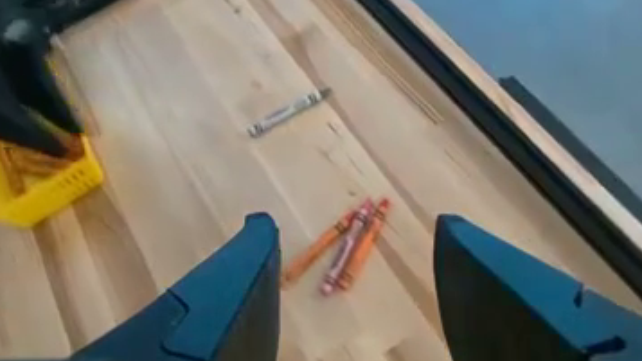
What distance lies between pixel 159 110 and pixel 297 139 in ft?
0.52

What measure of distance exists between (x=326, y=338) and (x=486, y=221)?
0.539 ft

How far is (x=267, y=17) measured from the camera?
64.0 centimetres

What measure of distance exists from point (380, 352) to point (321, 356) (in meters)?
0.05

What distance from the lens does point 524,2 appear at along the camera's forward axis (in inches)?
66.23

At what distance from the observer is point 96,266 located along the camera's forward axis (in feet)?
1.76

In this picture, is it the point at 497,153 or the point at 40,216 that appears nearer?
the point at 497,153

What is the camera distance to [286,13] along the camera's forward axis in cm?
63.8

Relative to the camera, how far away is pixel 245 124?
0.58 meters

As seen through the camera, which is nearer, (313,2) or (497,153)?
(497,153)

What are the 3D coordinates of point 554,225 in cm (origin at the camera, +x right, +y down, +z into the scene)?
(19.2, 3.6, 48.4)

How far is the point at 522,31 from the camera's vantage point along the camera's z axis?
1638 millimetres

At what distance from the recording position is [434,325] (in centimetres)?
46.7

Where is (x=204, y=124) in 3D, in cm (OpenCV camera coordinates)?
(-11.9, -5.7, 58.9)

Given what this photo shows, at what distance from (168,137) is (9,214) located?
161 mm

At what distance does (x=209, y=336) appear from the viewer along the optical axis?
0.06 meters

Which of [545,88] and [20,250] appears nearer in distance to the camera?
[20,250]

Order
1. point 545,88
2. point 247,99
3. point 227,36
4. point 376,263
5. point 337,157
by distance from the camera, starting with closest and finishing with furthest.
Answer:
point 376,263, point 337,157, point 247,99, point 227,36, point 545,88

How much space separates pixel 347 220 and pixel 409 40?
20.0cm

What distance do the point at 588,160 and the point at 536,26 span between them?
44.3 centimetres

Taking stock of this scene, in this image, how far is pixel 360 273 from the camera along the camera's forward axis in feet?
1.62

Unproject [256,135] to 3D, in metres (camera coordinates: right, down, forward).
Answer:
(-0.064, -0.045, 0.572)

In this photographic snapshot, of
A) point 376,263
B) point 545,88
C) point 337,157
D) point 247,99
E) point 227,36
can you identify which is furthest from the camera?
point 545,88
